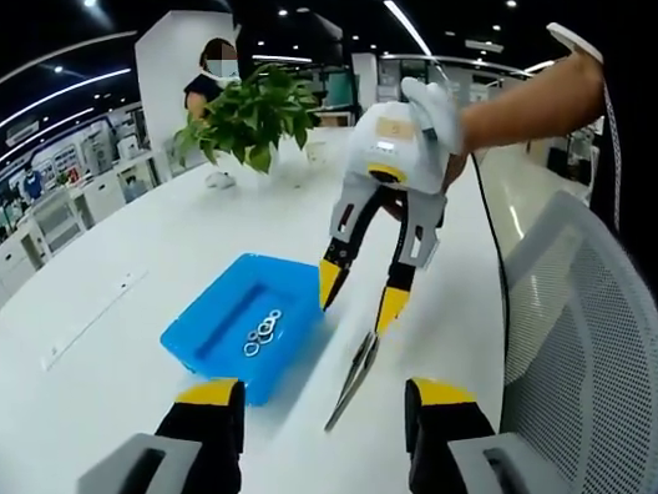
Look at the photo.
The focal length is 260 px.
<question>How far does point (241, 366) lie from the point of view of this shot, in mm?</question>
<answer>249</answer>
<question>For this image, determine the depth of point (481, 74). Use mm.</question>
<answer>4150</answer>
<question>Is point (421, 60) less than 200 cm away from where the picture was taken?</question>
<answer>Nope</answer>
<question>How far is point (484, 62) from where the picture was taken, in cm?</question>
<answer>399.7</answer>
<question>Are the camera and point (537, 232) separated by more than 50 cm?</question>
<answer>Nope</answer>
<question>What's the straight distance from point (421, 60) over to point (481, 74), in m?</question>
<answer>1.373</answer>
